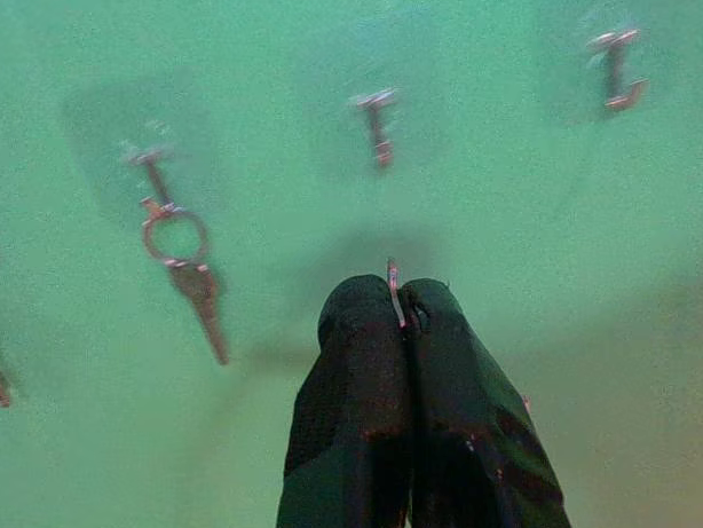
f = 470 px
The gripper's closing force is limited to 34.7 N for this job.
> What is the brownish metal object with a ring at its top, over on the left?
A key on a ring
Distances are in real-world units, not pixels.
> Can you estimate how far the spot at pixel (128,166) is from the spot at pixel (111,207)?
approx. 0.02 m
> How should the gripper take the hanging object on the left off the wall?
Grip it firmly, lift its ring up and clear of the hook's tip, then pull it away from the wall.
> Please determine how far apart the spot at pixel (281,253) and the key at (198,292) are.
approx. 0.04 m
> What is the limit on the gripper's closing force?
The closing force is limited to 34.7 N.
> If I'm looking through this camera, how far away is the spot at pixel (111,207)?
approx. 0.18 m
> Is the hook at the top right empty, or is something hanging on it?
It is empty.
